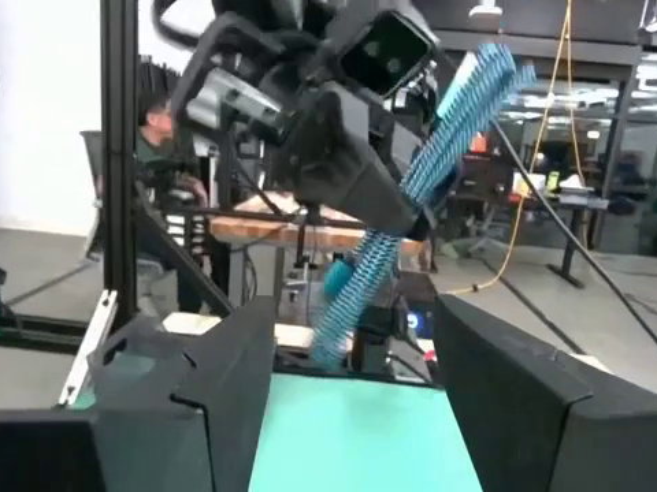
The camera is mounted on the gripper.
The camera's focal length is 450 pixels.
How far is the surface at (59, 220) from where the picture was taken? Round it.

It's about 3.75 m away.

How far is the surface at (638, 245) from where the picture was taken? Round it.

It's about 4.32 m away.

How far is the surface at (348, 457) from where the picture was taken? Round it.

It's about 0.45 m away.

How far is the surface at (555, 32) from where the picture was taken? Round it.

It's about 3.77 m away.

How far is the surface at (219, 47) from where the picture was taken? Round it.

It's about 0.21 m away.

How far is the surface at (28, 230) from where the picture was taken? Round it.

It's about 3.78 m away.

